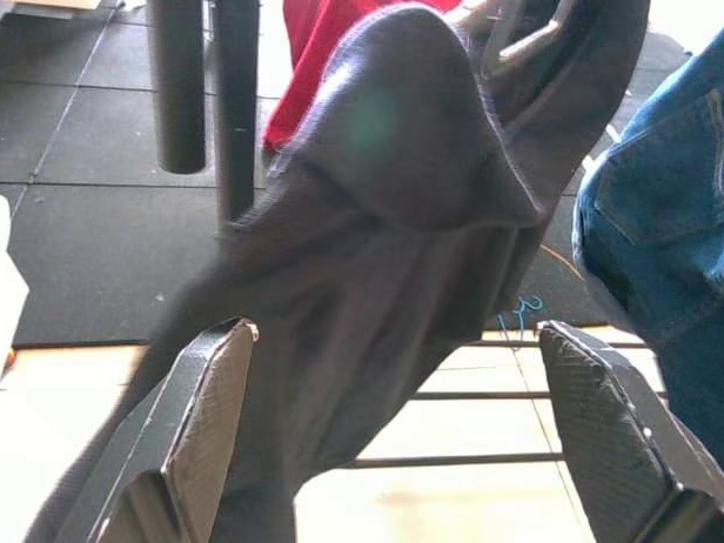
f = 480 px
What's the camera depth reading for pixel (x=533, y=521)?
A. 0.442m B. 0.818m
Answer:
B
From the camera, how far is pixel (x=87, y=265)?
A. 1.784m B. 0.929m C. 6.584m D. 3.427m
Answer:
B
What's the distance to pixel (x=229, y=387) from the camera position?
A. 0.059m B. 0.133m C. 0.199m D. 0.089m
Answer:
D
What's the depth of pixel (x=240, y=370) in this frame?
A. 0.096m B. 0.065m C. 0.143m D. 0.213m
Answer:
A
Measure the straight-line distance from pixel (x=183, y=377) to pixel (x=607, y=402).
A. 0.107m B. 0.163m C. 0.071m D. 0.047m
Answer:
C
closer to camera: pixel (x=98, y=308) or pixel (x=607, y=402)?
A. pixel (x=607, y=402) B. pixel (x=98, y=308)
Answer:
A
